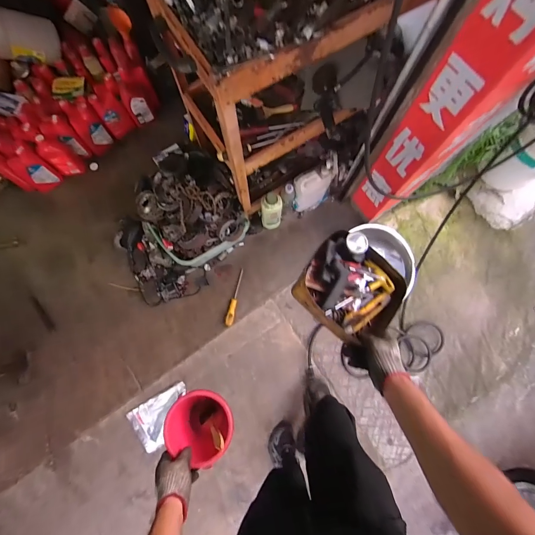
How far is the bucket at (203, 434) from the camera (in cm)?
71.5
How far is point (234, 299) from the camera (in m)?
1.238
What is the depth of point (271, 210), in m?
1.194
